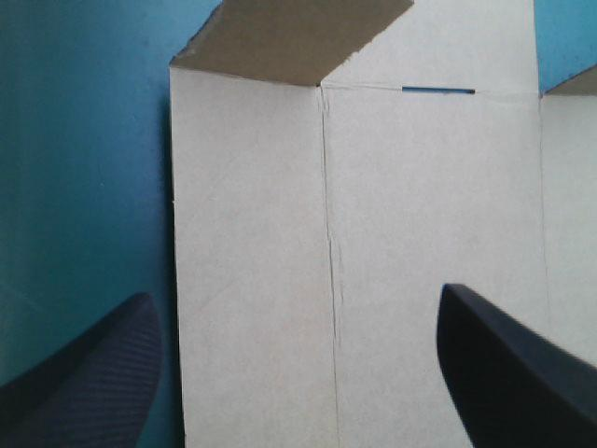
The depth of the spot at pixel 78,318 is 25.0 centimeters.
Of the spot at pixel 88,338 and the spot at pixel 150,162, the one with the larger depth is the spot at pixel 150,162.
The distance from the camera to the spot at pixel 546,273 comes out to 36.4 centimeters.
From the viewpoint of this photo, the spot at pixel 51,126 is 25.0 centimeters away.
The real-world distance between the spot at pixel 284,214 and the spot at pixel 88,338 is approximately 20.3 centimeters.
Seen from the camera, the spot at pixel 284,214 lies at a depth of 29.2 centimeters.
